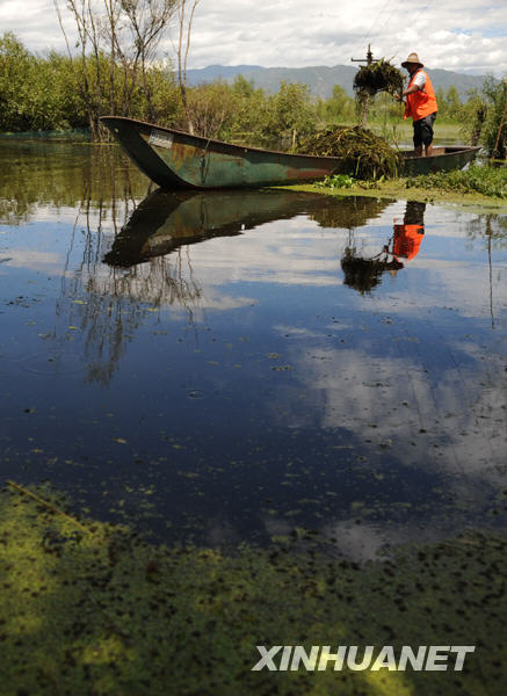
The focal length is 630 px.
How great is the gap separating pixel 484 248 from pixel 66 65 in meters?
44.9

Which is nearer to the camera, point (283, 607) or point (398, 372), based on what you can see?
point (283, 607)

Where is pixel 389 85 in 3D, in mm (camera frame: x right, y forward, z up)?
(3302, 15430, 6392)

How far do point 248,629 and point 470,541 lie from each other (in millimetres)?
952

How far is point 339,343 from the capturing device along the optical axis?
444cm

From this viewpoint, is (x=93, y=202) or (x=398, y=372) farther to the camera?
(x=93, y=202)

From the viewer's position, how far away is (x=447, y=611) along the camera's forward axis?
6.70 ft

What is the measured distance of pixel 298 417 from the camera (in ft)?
10.9

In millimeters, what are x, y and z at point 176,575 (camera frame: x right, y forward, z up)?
(-261, 2158, -776)

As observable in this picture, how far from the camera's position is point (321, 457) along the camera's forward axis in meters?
2.92

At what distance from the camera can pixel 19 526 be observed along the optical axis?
2.41m

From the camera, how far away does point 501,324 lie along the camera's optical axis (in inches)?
193

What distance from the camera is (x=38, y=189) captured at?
1252 centimetres

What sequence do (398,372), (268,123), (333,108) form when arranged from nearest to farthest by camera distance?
(398,372)
(268,123)
(333,108)

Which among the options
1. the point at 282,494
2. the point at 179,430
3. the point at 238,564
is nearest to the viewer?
the point at 238,564

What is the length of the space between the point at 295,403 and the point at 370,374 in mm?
668

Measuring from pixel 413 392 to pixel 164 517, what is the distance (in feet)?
5.86

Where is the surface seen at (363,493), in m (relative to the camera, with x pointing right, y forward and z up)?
(0.46, 2.66, -0.61)

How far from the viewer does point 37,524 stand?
7.92 feet

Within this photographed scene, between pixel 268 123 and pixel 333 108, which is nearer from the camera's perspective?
pixel 268 123

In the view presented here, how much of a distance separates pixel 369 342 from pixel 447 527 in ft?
6.99

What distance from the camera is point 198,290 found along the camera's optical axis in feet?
18.6

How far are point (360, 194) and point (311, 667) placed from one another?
12.5 meters
